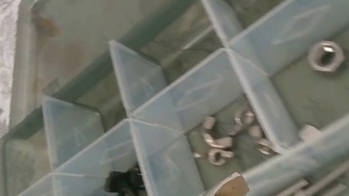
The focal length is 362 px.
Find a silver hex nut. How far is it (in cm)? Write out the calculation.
Pixel: (326, 56)
Edges: (314, 45), (338, 69)
Apparent span = √((338 − 314)² + (69 − 45)²) = 34 px
Real span ≈ 2.0 cm
Distance from the camera = focal length × real span ÷ apparent span = 362 × 2.0 ÷ 34 = 21.3 cm
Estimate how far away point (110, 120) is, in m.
0.308
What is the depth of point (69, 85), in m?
0.276
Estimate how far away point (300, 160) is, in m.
0.175
